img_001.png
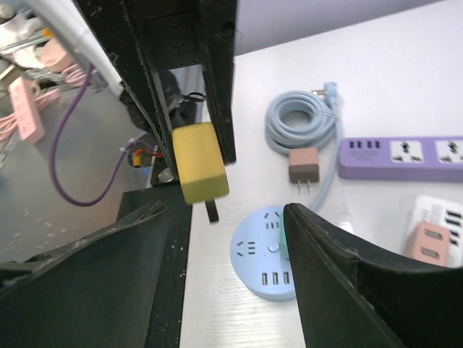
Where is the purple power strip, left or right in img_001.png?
Right.
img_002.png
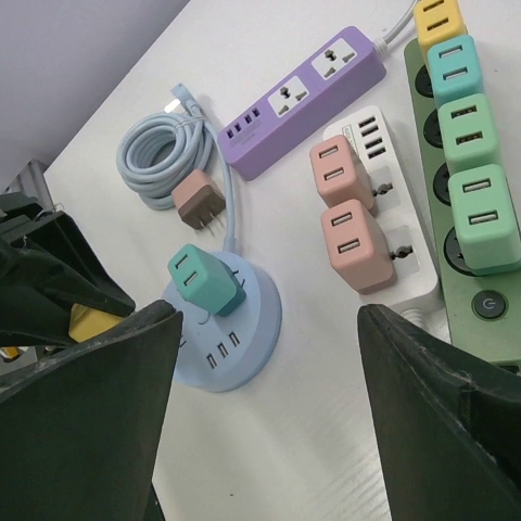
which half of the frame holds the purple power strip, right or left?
Right.
